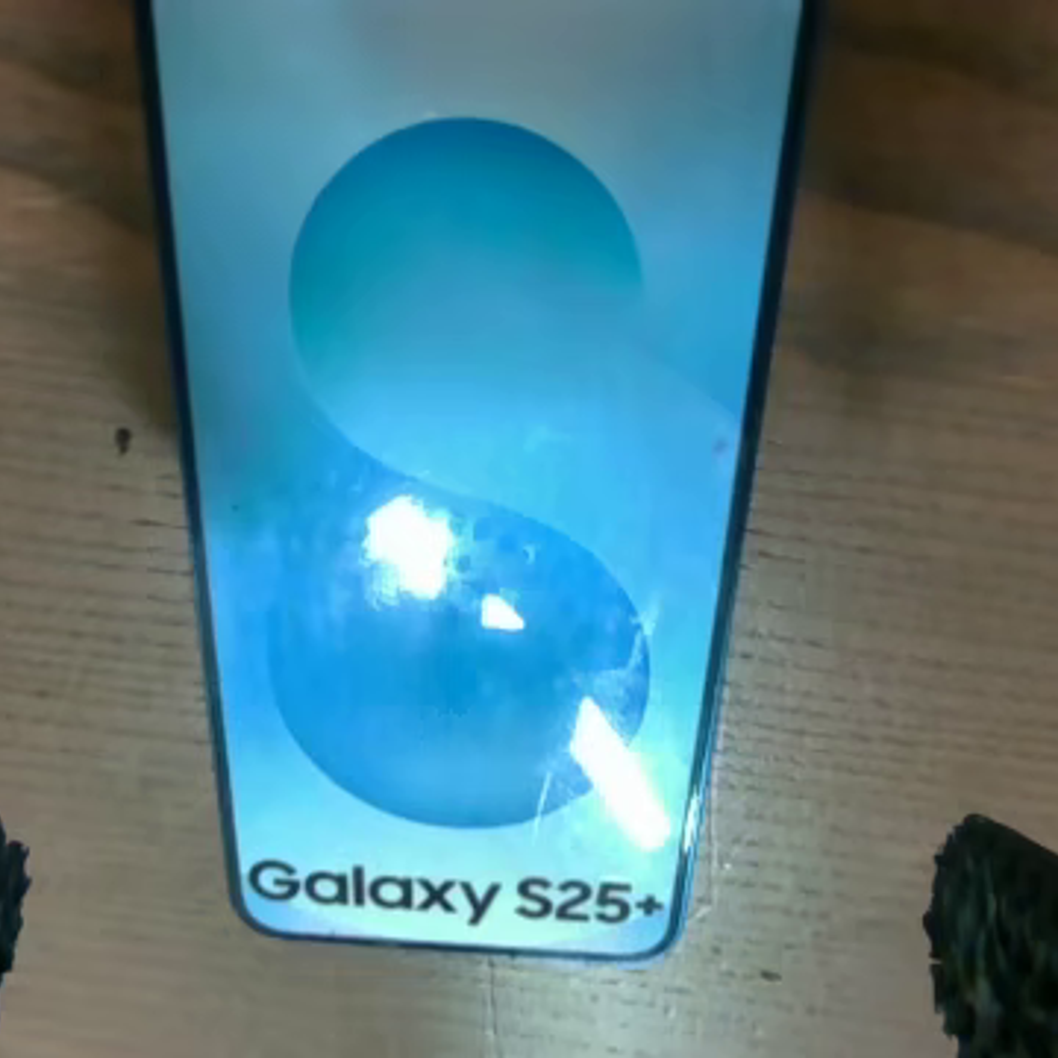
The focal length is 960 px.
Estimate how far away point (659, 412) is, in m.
0.12
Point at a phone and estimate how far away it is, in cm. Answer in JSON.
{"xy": [471, 180], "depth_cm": 10.9}
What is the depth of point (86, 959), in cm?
17.6
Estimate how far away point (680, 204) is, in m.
0.11
